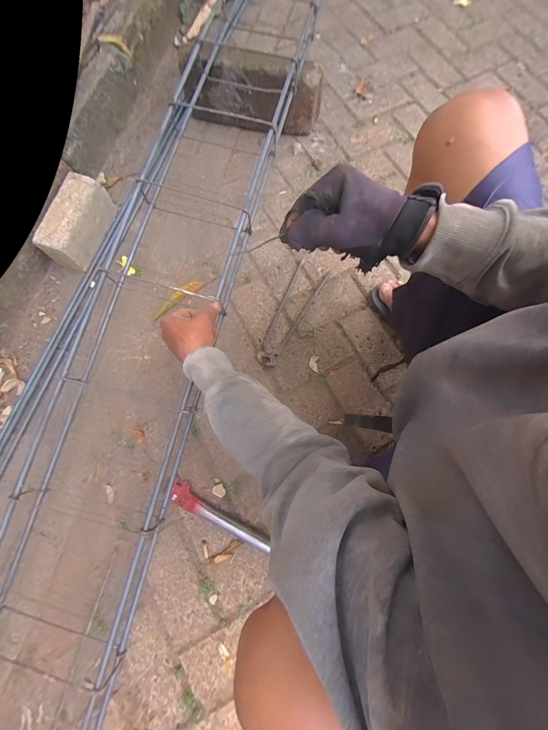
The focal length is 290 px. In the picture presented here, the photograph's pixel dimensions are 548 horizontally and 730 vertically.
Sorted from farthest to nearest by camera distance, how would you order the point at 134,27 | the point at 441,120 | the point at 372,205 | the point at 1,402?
the point at 134,27, the point at 1,402, the point at 441,120, the point at 372,205

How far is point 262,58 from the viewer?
0.663m

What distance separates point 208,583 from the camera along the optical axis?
0.577m

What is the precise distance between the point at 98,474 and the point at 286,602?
1.862ft

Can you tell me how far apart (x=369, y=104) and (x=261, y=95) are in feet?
1.142

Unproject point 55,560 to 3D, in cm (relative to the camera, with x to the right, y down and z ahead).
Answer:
(-44.2, 39.7, 58.3)

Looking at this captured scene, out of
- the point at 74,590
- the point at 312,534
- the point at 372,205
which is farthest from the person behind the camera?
the point at 74,590

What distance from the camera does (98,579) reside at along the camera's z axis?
0.587m

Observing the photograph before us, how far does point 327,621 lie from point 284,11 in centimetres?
146.7

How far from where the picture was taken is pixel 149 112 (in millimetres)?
837

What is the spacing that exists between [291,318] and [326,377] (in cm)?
17.0

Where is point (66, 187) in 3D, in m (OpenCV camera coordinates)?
(-0.476, -0.406, 0.658)

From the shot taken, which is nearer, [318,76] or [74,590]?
[74,590]

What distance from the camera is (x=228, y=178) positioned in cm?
80.5

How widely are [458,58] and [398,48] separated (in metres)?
0.199

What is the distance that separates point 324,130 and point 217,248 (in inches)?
19.21

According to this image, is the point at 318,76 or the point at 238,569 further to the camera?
the point at 318,76

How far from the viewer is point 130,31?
0.753 m

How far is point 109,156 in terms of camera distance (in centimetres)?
78.9

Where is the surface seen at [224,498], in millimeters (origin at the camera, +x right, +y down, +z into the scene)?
(-105, 284, 609)

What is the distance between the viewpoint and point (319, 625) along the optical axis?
0.636ft

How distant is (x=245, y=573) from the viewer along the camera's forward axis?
58.0cm

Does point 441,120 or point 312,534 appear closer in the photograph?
point 312,534
